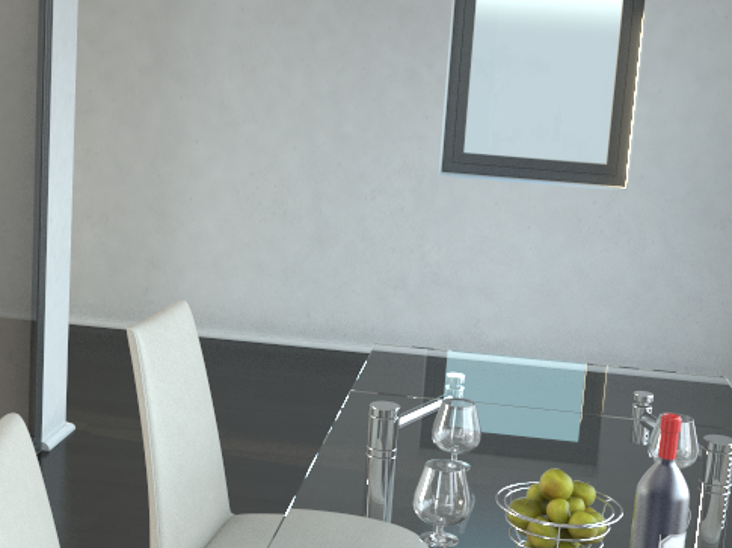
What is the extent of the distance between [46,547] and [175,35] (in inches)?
188

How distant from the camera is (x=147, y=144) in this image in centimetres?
660

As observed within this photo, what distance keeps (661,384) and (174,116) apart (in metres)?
3.72

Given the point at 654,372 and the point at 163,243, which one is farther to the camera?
the point at 163,243

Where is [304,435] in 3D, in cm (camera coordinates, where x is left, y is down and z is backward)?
(24, 63, -522)

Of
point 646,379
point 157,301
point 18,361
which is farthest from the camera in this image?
point 157,301

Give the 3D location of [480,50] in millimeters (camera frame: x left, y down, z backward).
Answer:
(-559, -1090, -6527)

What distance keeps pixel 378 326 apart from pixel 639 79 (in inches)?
67.9

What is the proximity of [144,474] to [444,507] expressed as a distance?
2624 millimetres

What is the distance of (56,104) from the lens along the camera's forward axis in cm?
467

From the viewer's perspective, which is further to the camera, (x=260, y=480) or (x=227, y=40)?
(x=227, y=40)

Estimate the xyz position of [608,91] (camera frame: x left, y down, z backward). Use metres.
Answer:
(-1.18, -0.88, -6.48)

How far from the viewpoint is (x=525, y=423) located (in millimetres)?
2989

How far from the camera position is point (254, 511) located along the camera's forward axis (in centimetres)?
439

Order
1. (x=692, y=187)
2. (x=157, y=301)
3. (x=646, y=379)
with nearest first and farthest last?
1. (x=646, y=379)
2. (x=692, y=187)
3. (x=157, y=301)

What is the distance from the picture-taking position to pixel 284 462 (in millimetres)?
4884

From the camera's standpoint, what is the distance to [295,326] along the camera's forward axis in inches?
262

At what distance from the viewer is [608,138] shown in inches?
257

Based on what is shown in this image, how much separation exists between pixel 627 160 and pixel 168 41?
2.30 meters

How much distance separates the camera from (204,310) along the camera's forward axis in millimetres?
6707

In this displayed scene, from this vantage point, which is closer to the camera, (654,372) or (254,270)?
(654,372)

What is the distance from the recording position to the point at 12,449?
196 centimetres

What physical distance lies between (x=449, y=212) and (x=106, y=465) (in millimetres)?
2393
